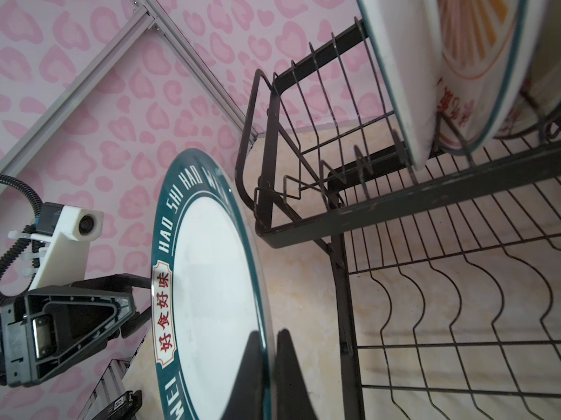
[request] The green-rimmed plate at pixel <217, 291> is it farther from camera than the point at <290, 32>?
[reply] No
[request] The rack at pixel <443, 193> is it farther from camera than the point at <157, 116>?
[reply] No
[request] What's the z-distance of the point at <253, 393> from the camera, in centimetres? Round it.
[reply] About 6 cm from the camera.
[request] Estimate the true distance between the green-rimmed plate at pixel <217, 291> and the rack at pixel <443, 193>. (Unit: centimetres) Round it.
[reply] Close to 14 cm.
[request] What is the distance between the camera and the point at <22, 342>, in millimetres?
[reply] It's about 168 mm away.
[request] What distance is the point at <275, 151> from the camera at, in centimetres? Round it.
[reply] Approximately 22 cm.
